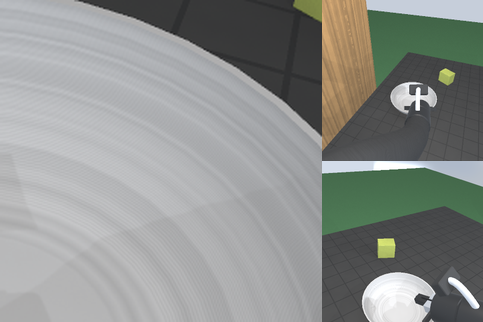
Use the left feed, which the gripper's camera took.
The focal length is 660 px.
Distance of point (110, 78) from the lens (cm)?
19.8 cm, roughly.
Which of the two, point (111, 81) or point (242, 31), is further from the camera?
The farther one is point (242, 31).
How far from the camera would you say point (99, 133) is (cm)?
Point (99, 133) sits about 19.8 cm away.
